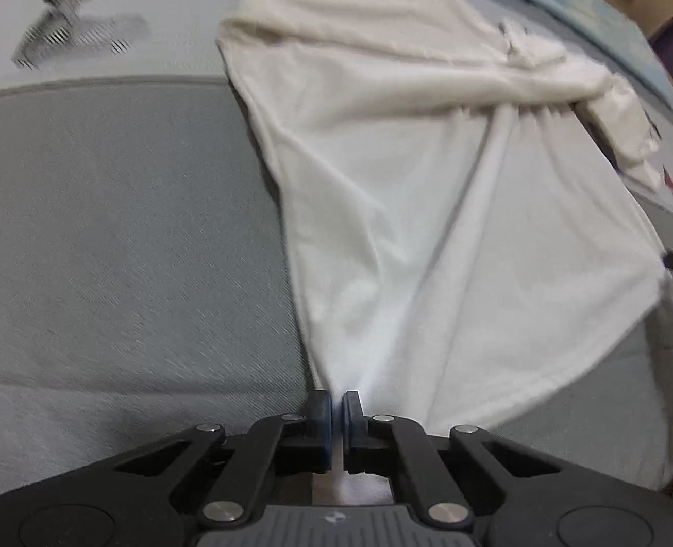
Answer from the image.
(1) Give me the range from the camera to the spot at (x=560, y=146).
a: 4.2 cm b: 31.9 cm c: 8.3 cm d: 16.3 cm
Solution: b: 31.9 cm
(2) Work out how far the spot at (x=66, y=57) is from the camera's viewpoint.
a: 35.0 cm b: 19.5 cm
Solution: b: 19.5 cm
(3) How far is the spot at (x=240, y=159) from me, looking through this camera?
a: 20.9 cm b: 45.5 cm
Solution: a: 20.9 cm
